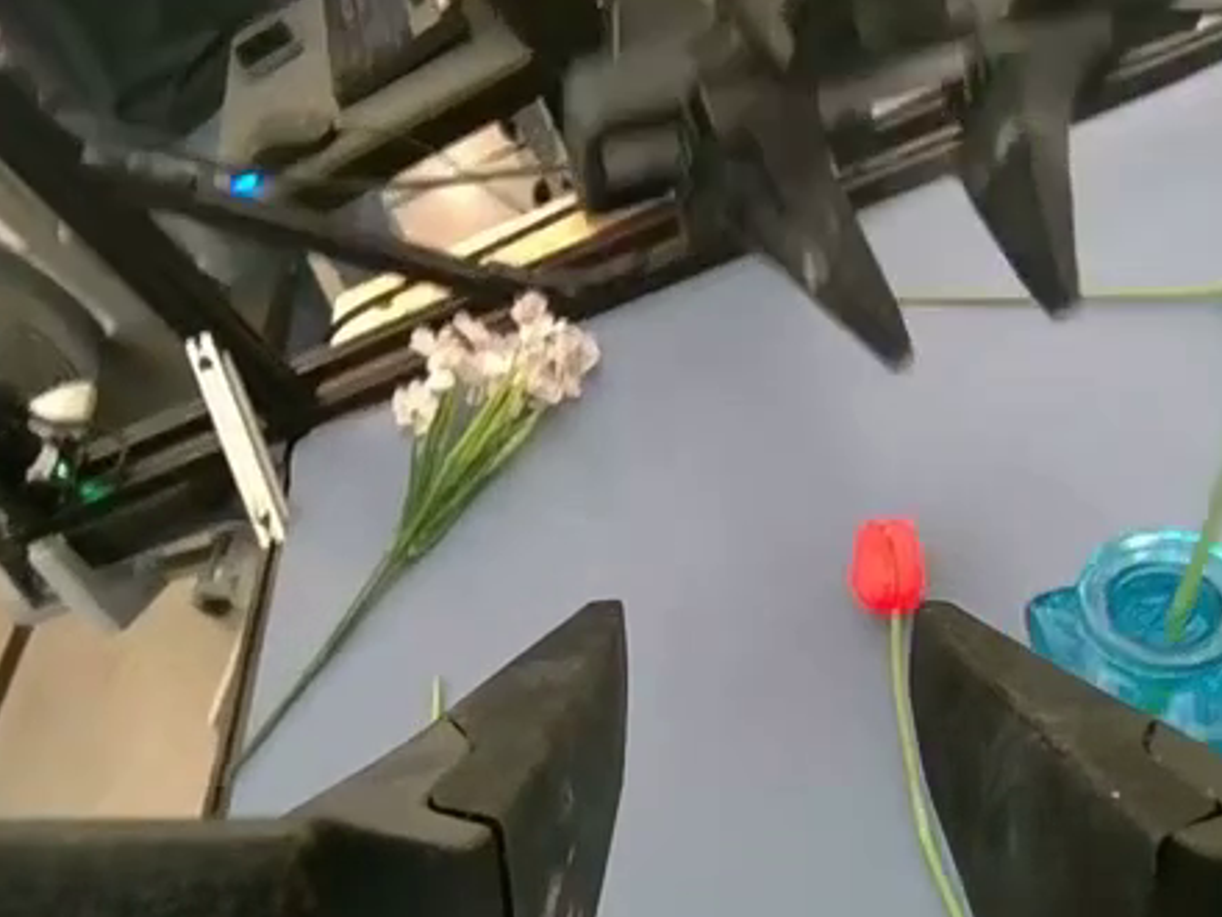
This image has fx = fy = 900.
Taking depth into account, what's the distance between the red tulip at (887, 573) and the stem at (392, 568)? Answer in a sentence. The 3D distance between the red tulip at (887, 573) and the stem at (392, 568) comes to 32.4 centimetres.
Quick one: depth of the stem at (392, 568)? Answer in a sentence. Along the camera's viewing axis, the stem at (392, 568) is 57.4 centimetres out.
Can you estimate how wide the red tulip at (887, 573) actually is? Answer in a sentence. The physical width of the red tulip at (887, 573) comes out to 3.2 centimetres.
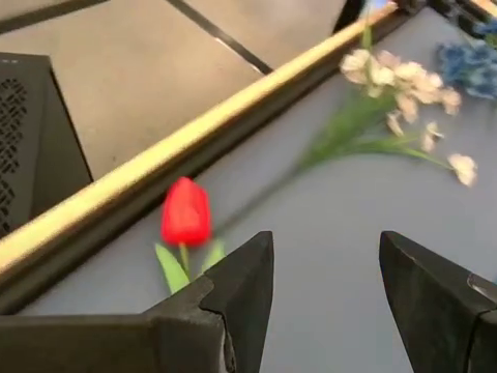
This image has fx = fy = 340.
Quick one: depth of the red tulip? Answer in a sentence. Along the camera's viewing axis, the red tulip is 22.8 centimetres out.
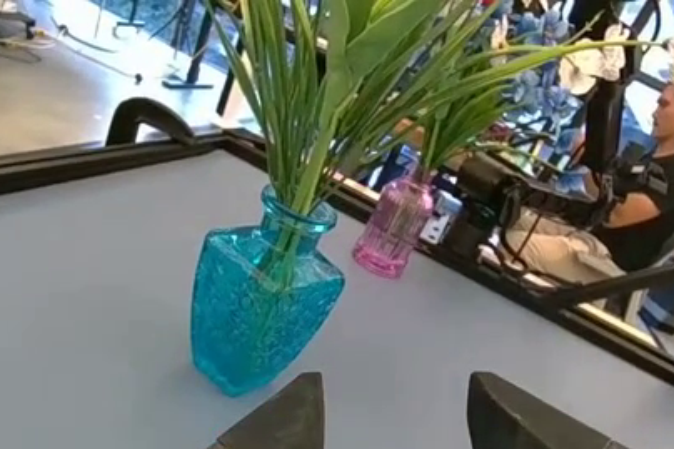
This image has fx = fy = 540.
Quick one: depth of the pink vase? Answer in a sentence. Along the camera's viewing axis, the pink vase is 58.7 centimetres out.
